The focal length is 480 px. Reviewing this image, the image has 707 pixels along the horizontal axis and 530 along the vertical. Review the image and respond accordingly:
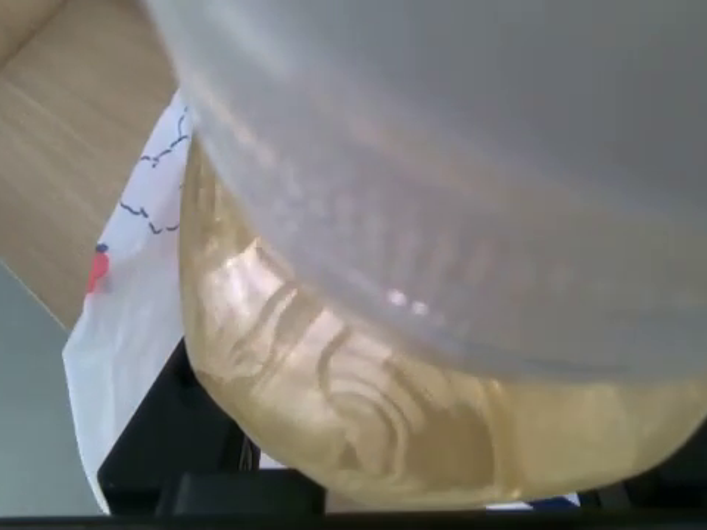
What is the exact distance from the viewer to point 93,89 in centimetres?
48.7

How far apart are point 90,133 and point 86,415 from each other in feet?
1.069

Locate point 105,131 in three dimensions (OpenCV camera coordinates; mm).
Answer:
(-234, -126, 456)

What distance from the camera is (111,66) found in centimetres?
49.7

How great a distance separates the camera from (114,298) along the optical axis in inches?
9.91

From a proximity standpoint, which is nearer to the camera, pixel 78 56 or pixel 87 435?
pixel 87 435

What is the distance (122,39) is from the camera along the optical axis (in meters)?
0.514

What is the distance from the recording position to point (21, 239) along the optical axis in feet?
1.379

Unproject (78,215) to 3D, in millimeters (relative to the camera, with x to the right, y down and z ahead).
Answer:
(-237, -43, 418)

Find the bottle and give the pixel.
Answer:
[371, 368]

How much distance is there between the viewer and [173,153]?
0.868 ft

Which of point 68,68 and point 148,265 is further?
point 68,68

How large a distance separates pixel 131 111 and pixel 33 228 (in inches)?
5.50

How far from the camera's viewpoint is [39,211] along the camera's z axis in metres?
0.431

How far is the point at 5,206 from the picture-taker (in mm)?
443

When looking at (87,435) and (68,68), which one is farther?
(68,68)

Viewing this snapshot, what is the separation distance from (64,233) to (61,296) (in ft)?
0.202

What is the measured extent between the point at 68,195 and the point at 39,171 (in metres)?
0.052
